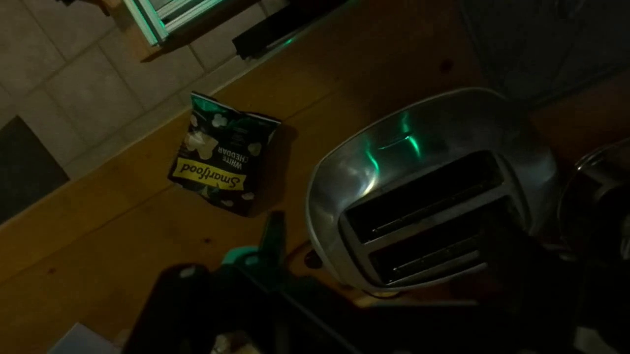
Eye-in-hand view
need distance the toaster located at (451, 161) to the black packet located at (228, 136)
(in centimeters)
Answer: Approx. 29 centimeters.
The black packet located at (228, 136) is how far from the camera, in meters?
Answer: Approx. 0.48 meters.
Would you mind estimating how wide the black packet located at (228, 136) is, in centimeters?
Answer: Approx. 11 centimeters.
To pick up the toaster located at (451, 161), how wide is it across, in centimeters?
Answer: Approx. 23 centimeters.
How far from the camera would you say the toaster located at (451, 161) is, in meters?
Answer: Approx. 0.31 meters.
